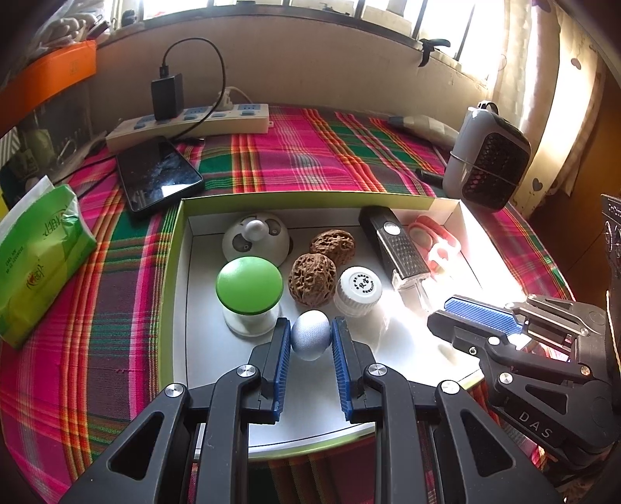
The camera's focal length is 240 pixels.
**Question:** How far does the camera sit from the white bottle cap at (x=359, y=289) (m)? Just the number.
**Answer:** 0.134

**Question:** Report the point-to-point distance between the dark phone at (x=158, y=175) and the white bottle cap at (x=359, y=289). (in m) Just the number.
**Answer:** 0.213

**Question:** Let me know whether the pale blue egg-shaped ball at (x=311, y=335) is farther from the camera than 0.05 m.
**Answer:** yep

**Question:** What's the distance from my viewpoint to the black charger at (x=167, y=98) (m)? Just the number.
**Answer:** 0.224

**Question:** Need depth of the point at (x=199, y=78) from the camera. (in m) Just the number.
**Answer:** 0.306

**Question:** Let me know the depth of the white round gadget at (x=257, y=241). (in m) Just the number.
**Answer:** 0.143

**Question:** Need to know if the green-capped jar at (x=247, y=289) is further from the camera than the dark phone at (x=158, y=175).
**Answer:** nope

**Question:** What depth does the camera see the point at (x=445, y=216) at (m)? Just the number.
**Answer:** 0.207

